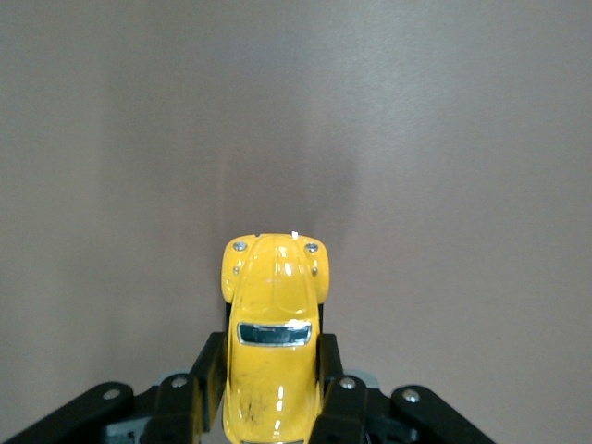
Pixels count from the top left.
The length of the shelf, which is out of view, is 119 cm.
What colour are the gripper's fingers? Black
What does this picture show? A yellow toy car is held between the two black fingers of a gripper above a plain grey surface.
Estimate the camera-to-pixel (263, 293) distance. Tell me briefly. From the viewpoint of this photo, pixel (263, 293) is 140 mm away.
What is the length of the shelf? 119 cm
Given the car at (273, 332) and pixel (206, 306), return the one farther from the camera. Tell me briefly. Ranking the car at (273, 332) and pixel (206, 306) by depth, the farther comes out as pixel (206, 306).
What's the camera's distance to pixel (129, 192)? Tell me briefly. Pixel (129, 192) lies at roughly 194 mm from the camera.
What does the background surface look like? It is a plain, smooth grey surface with a slight sheen.
